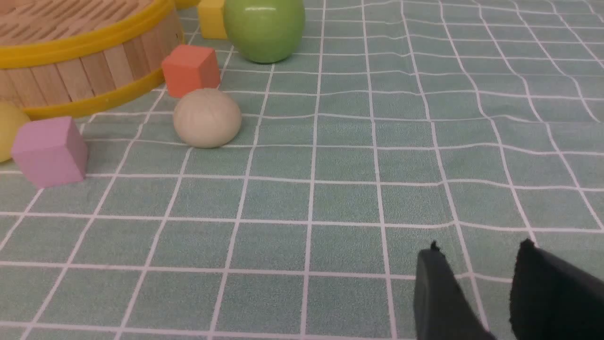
Point <227, 302> and the beige bun located at <207, 118>: which is further from the camera? -> The beige bun located at <207, 118>
Depth of point <544, 148> from the viewer? Measure in centimetres. -> 33.7 cm
Is point <177, 112> farther from the camera than point <455, 305>, or is it the other way around? -> Point <177, 112>
Has point <104, 262> got more than 10 cm of space between it and the camera? Return a boolean. -> True
What's the camera depth reading for point <141, 190>? Measure in centimetres. -> 30.9 cm
How far is point <494, 200> from me, looking through this camera? Measure in centimetres. -> 29.9 cm
Straight-line distance, point <104, 262> to the beige bun located at <207, 118>? Measure in centimetres. -> 12.3 cm
